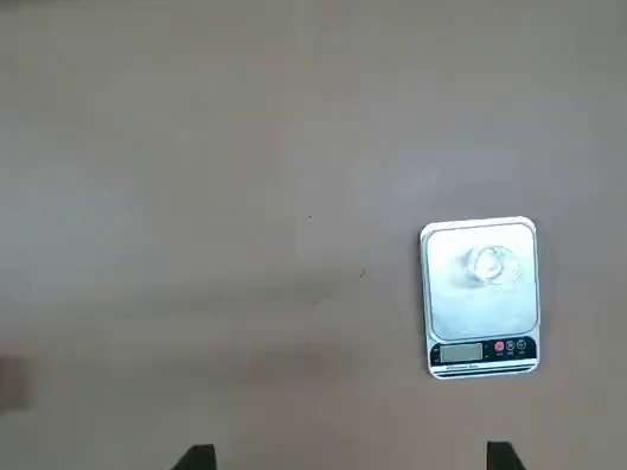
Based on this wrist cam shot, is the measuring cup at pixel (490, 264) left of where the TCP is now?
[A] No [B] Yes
A

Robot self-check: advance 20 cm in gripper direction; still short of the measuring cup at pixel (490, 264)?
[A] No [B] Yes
B

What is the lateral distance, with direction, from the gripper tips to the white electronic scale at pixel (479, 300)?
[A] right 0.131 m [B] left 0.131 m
A

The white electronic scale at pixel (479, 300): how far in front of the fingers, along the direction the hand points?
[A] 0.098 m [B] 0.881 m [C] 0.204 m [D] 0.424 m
D

